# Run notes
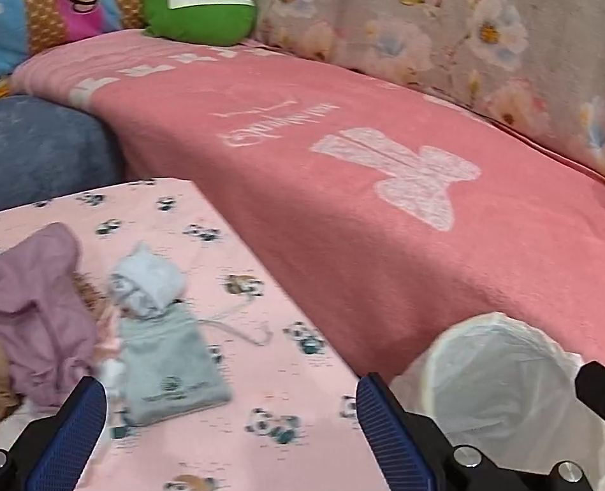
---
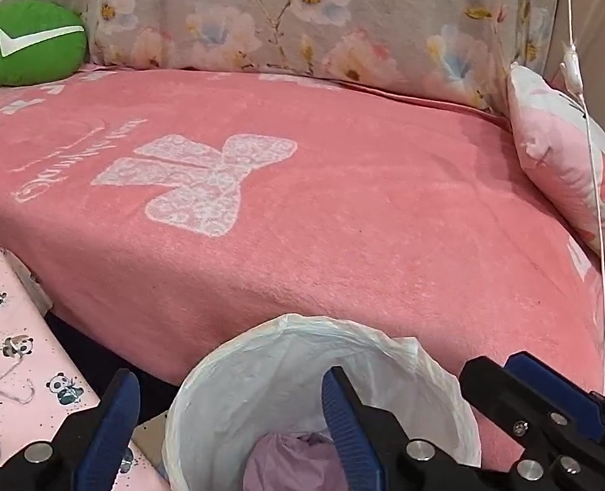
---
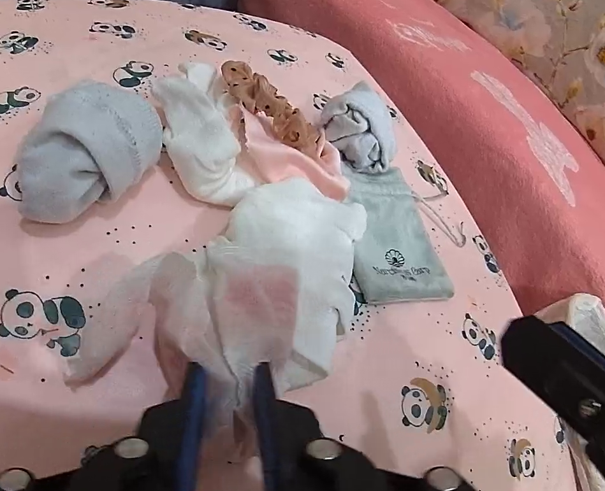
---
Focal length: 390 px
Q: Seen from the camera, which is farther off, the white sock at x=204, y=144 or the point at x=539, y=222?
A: That would be the point at x=539, y=222.
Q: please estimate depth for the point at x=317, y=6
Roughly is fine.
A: That's 0.46 metres.
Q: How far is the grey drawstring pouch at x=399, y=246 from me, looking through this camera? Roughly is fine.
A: 0.23 metres or so.
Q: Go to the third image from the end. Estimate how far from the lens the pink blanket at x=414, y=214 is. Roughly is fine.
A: It's 0.44 metres away.
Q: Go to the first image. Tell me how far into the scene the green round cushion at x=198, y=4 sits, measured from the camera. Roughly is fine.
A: Roughly 0.97 metres.
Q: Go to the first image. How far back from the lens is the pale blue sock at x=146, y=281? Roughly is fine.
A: Estimated at 0.29 metres.
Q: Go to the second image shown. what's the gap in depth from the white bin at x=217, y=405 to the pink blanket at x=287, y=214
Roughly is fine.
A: 0.11 metres more distance.
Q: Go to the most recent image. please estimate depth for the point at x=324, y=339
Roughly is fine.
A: About 0.15 metres from the camera.
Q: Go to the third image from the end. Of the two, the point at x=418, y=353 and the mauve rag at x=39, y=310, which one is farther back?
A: The point at x=418, y=353 is more distant.
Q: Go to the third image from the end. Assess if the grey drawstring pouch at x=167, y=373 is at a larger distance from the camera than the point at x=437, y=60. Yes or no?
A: no
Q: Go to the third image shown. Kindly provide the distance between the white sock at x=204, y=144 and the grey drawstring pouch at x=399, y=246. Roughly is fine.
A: Somewhere around 0.13 metres.
